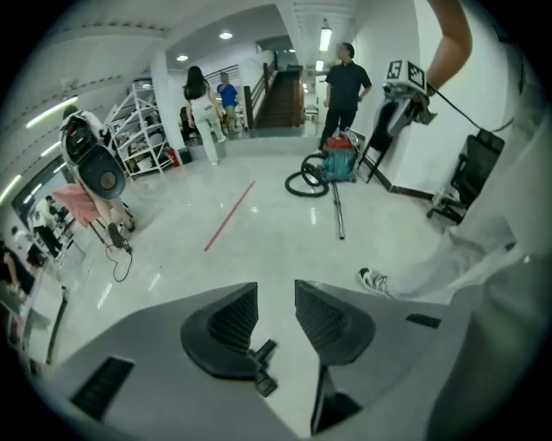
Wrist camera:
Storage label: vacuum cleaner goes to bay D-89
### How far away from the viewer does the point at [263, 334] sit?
0.42 metres

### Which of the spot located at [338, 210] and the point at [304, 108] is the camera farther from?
The point at [304, 108]

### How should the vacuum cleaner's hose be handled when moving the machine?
Coil it loosely without kinking it

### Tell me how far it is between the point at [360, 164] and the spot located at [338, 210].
1.13 metres

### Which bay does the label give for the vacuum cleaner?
D-89

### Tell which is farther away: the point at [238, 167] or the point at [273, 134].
The point at [273, 134]

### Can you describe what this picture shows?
A wide fisheye view over an open gripper shows a bright indoor room with a shiny pale floor, a red line on it, a vacuum cleaner with a coiled hose, several people and a staircase at the back.

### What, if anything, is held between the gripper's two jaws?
Nothing, the jaws are open

